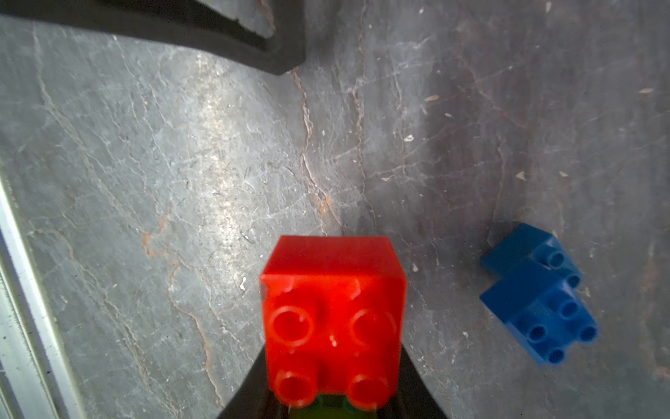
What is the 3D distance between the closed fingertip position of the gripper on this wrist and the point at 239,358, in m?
0.091

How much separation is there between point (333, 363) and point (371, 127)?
0.099 m

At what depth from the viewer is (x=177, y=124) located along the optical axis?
0.119 m

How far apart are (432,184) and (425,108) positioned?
0.124ft

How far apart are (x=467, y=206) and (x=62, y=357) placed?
262 millimetres

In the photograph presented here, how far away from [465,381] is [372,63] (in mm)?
197

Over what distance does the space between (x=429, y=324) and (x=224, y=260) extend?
13.2 cm

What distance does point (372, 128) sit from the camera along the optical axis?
122mm

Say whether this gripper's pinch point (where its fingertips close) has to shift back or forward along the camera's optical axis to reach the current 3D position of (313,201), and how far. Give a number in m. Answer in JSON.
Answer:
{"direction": "forward", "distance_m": 0.035}

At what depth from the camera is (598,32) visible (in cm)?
11.6

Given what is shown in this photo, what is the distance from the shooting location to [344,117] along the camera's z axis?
12.1cm

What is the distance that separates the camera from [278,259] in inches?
2.52

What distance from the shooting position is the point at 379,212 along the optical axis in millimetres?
132

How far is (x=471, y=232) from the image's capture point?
13.7 centimetres

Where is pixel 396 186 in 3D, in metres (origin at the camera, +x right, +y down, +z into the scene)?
(0.037, -0.009, 0.129)

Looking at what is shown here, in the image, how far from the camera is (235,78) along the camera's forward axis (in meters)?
0.115

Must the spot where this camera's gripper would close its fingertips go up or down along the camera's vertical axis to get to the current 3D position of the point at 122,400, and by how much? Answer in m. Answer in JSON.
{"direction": "down", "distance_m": 0.071}

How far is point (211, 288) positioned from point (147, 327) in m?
0.048

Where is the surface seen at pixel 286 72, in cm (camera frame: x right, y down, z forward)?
(-2.1, -6.0, 11.6)

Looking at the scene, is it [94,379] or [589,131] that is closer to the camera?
[589,131]

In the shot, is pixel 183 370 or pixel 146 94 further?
pixel 183 370

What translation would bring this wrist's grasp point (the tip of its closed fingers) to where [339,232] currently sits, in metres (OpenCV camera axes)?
(0.005, -0.036, 0.039)

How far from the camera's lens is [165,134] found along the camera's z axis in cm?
12.0

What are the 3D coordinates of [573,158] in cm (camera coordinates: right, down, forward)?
(13.5, -2.3, 12.9)

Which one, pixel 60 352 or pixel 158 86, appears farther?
pixel 60 352
